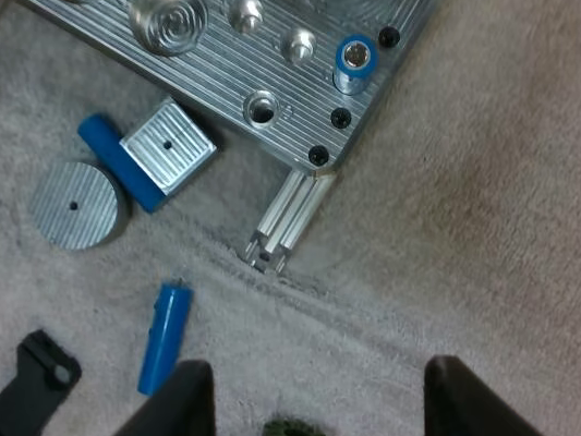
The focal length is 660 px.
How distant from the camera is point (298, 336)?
0.40m

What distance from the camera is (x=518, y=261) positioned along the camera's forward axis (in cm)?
39.0

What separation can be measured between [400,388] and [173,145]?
0.19 metres

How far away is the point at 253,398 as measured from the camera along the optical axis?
400 millimetres

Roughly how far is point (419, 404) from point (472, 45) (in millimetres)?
212

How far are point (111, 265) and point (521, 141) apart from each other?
9.97 inches

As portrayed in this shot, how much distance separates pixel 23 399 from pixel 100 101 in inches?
7.19

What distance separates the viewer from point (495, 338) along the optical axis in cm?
39.1

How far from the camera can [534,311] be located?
39.0 cm

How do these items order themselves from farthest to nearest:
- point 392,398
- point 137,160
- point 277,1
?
point 392,398, point 137,160, point 277,1

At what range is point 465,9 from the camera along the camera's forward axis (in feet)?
1.27

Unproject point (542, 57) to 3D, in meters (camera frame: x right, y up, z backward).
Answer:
(0.144, 0.092, -0.386)

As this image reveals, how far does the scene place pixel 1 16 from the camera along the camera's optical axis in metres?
0.40

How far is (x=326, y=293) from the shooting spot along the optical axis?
396 mm

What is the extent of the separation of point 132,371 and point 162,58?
0.19 meters

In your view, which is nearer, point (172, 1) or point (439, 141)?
point (172, 1)

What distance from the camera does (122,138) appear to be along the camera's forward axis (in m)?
0.37

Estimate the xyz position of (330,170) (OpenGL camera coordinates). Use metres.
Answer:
(0.021, 0.024, -0.339)

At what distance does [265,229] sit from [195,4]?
0.12 m

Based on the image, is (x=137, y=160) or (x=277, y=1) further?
(x=137, y=160)

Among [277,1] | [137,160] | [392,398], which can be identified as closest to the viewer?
[277,1]

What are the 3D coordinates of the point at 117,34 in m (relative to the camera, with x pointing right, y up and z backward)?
(-0.089, 0.094, -0.341)

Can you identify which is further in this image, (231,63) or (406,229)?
(406,229)
